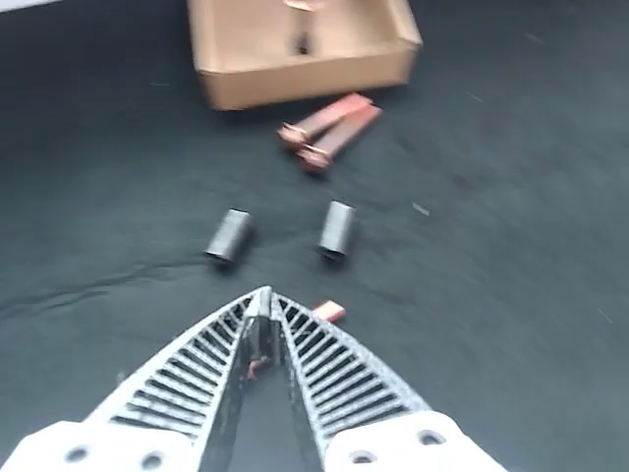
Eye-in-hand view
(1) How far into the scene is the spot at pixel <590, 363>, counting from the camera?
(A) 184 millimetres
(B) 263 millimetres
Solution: (B) 263 millimetres
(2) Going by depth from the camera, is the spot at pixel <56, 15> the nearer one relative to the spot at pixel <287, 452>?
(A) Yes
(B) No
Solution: (B) No
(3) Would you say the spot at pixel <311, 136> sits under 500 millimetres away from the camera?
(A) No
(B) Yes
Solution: (B) Yes
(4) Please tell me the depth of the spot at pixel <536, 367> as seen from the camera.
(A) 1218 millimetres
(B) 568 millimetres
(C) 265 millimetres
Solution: (C) 265 millimetres
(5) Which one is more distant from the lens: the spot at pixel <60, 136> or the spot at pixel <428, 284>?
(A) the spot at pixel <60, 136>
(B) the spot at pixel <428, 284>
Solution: (A) the spot at pixel <60, 136>
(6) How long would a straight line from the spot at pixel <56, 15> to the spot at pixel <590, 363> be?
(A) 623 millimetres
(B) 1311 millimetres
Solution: (A) 623 millimetres
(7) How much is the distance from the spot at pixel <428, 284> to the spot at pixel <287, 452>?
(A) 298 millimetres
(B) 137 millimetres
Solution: (B) 137 millimetres
